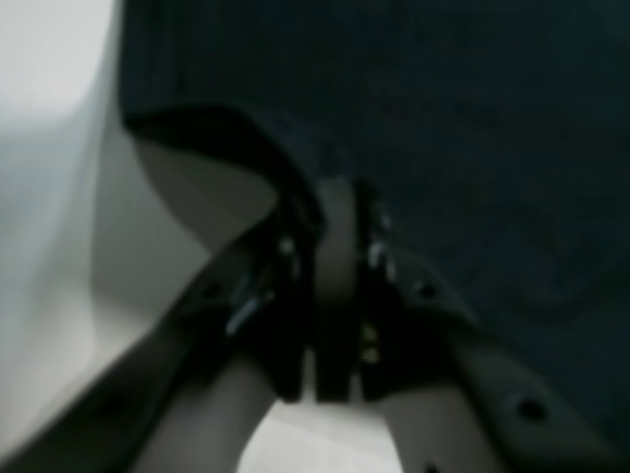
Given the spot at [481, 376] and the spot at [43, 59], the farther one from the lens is the spot at [43, 59].
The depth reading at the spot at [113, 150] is 16.5 cm.
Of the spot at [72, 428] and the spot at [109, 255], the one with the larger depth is the spot at [109, 255].
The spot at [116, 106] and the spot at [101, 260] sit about 5.0 cm from each other.
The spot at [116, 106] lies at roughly 16.8 cm from the camera.
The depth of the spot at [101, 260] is 16.0 cm.
